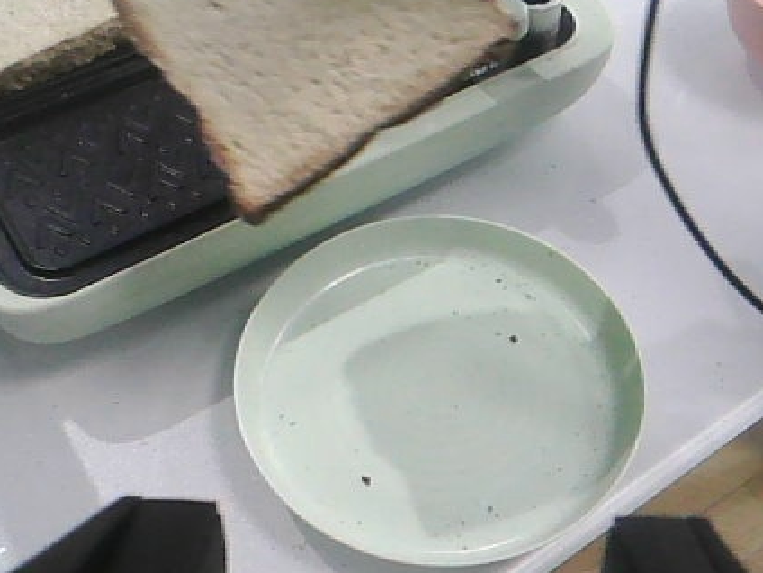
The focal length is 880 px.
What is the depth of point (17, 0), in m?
0.45
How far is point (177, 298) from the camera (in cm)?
43.7
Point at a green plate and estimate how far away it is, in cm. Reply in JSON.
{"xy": [439, 386], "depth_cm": 41.0}
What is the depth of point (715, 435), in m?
0.41
